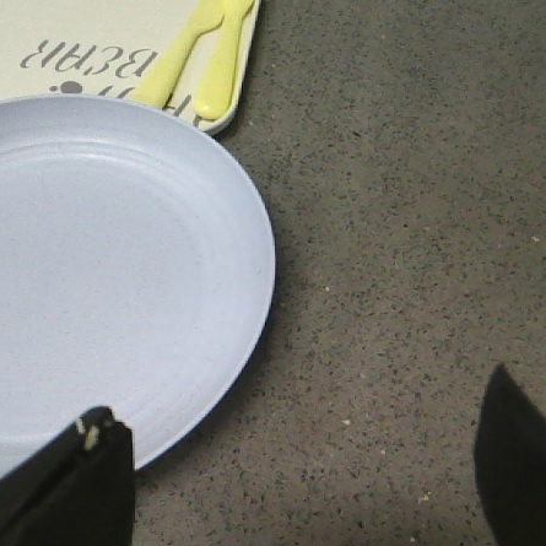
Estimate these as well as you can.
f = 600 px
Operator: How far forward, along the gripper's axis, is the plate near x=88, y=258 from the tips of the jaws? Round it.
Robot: 20 cm.
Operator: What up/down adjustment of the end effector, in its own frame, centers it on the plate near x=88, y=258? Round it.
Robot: Down by 3 cm.
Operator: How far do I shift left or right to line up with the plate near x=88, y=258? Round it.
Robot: Left by 11 cm.
